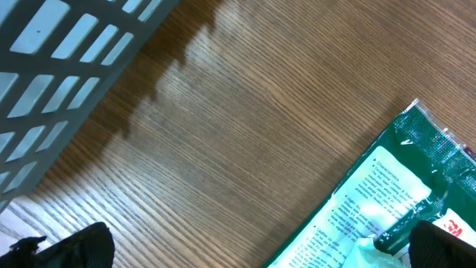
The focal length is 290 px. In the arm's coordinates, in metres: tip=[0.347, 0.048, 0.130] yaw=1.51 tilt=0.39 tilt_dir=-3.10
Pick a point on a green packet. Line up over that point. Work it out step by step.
Green packet: at (418, 178)
Where the gripper would land: (269, 166)
Offset right in the image ≈ 0.117 m
Offset up in the image ≈ -0.005 m
Image right, in the arm's axes = (cos(yaw), sin(yaw)) = (cos(1.51), sin(1.51)) = (0.061, 0.998)
Image up, in the arm's axes = (-sin(yaw), cos(yaw)) = (-0.998, 0.061)
Move = offset right × image right + offset up × image up = 0.117 × (0.061, 0.998) + (-0.005) × (-0.998, 0.061) = (0.012, 0.116) m
New position = tip + move = (0.347, 0.048) + (0.012, 0.116) = (0.359, 0.164) m
Distance to move = √(0.012² + 0.116²) = 0.117 m
Already lined up (within 0.02 m)? 0.117 ≥ 0.02, so no
